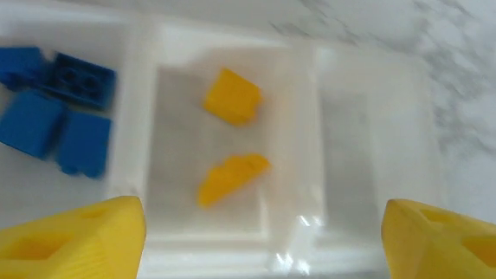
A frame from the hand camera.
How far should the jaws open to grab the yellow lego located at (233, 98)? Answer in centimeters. 4.2 centimeters
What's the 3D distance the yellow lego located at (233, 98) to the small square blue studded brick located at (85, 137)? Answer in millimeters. 116 millimeters
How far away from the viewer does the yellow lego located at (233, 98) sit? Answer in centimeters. 28.5 centimeters
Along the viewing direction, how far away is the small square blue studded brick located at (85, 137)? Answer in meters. 0.246 meters
